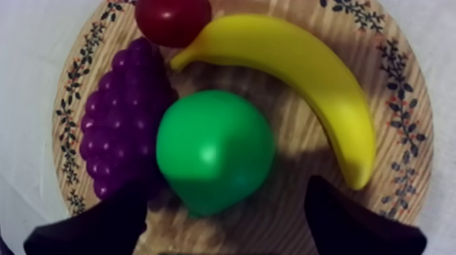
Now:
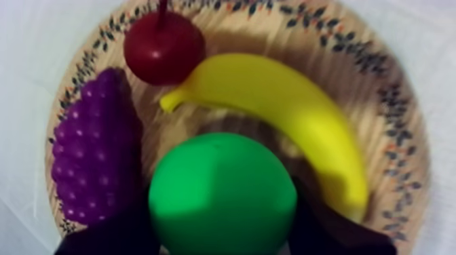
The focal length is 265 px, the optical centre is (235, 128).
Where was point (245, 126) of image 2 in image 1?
[252, 83]
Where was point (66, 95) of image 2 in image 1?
[73, 67]
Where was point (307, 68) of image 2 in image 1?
[310, 27]
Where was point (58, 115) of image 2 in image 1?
[66, 87]
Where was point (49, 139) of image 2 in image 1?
[56, 112]
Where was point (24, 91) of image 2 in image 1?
[30, 70]
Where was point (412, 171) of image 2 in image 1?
[415, 124]
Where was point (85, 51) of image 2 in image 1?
[93, 23]
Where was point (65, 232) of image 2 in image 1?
[73, 205]
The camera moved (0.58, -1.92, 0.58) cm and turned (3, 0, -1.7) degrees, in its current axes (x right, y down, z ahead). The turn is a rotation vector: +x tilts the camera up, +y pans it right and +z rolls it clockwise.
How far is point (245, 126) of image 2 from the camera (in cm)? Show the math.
Match in image 1: (252, 83)
Lens distortion: small
Corrected for the turn = (252, 83) rotated by (-3, 0, 1.7) degrees = (253, 98)
Shift in y = 98 − 126 = -28 px
Pixels from centre = 98 − 128 = -30 px
Depth = (focal length × move down − pixels from centre × move ahead) ÷ shift = (265 × (-1.92) − (-30) × 0.58) ÷ (-28) = (-508.8 − (-17.4)) ÷ (-28) = -491.4 ÷ (-28) = 17.6 cm
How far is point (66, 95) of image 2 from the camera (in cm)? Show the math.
Match in image 1: (73, 67)
Lens distortion: too large to triangulate
Depth ≈ 19.1 cm
